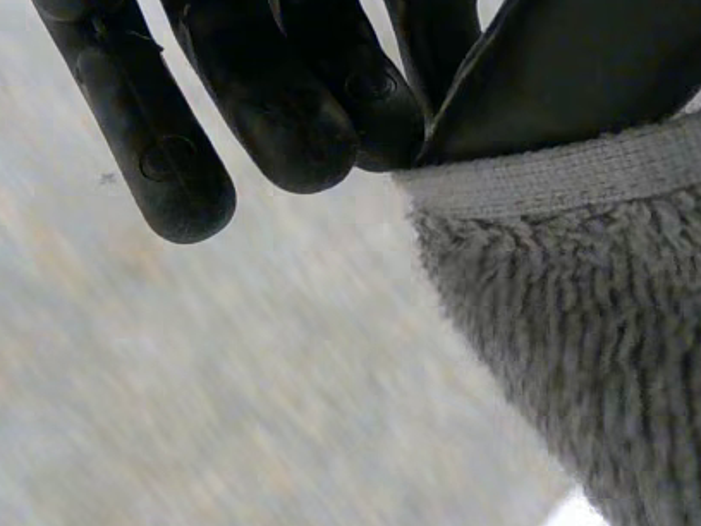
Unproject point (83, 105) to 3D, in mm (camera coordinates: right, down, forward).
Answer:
(-216, -128, 549)

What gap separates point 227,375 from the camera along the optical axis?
0.56m

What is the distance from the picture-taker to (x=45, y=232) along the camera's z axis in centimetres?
53.4

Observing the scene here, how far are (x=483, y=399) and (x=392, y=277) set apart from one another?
13.7 centimetres

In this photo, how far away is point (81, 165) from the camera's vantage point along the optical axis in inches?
21.45

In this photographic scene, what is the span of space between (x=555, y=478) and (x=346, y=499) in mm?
194

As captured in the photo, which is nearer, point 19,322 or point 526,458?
point 19,322

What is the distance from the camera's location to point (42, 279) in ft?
1.74

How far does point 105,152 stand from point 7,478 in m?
0.26

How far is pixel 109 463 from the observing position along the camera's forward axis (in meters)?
0.53

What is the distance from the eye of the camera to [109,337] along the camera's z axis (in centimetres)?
53.7

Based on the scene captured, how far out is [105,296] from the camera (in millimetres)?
539

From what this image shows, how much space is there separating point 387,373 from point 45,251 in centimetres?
29.2

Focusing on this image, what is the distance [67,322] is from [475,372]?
0.34m

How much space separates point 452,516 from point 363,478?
8.7 cm

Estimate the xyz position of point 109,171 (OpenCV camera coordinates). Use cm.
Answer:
(-19.4, -7.5, 54.9)

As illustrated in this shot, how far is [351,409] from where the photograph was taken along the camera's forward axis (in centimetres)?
57.5

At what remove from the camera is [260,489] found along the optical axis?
0.55 metres

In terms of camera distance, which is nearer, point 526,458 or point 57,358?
point 57,358

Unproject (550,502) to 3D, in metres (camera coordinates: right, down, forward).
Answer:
(0.180, 0.215, 0.607)
